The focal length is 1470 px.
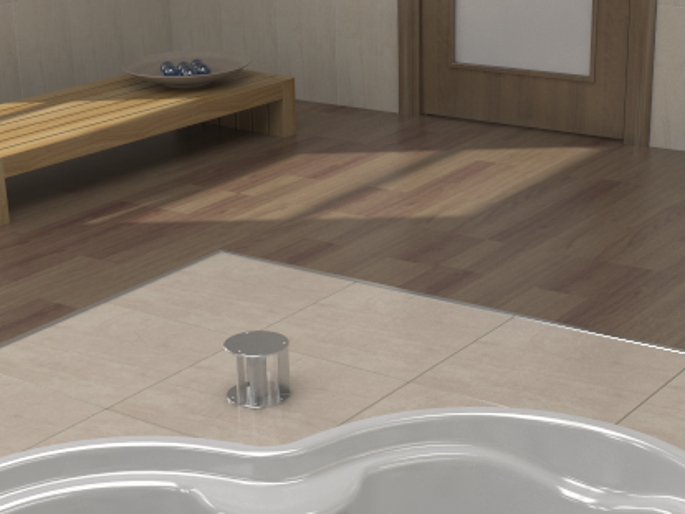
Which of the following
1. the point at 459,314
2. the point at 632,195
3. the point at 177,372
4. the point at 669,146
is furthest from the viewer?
the point at 669,146

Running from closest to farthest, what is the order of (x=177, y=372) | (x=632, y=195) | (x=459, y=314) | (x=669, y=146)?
(x=177, y=372), (x=459, y=314), (x=632, y=195), (x=669, y=146)

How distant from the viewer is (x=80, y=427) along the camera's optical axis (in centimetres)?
325

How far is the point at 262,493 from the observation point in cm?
304

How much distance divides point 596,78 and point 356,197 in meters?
1.13

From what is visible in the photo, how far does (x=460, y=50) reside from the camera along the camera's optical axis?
5737mm

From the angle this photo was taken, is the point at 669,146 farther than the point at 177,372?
Yes

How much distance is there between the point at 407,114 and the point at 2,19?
5.38 feet

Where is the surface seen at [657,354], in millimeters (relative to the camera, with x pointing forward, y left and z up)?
(3558, -755, -236)

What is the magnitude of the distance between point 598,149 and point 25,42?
229cm

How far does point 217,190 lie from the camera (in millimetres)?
4985

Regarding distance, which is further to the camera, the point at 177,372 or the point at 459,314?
the point at 459,314

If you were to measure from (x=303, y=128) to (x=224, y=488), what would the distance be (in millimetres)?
2891

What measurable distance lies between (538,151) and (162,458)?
2.60 metres

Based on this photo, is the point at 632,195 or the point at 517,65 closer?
the point at 632,195

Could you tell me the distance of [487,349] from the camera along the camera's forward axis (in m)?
3.61

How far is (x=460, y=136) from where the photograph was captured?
18.3 feet

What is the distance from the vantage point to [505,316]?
12.5ft

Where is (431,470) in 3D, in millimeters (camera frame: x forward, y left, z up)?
(3194, -193, -466)

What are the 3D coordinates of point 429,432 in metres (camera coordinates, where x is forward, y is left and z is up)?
(3.22, -0.19, -0.39)

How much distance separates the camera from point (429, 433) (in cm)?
322

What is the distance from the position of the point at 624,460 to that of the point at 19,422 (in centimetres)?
134

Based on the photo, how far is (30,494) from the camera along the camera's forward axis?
3.05 metres
